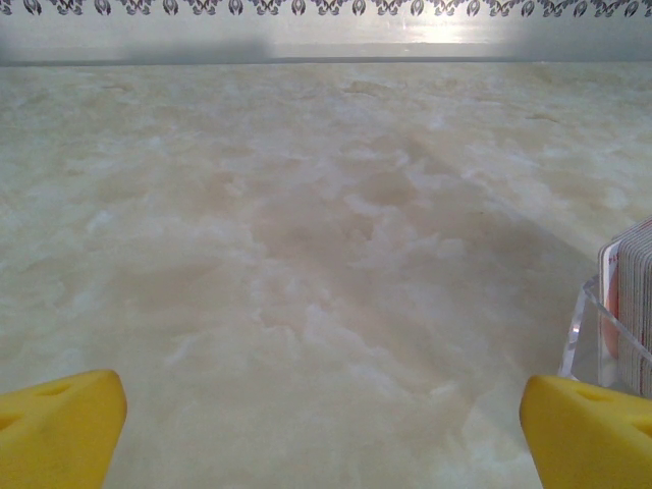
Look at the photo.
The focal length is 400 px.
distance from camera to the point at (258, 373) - 17.4 cm
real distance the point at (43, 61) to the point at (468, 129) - 40.0 cm
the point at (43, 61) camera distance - 38.2 cm
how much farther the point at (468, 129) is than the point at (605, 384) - 17.7 cm
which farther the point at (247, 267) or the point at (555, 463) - The point at (247, 267)
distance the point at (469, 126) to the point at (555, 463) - 29.1 cm
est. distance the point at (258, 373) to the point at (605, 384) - 13.4 cm
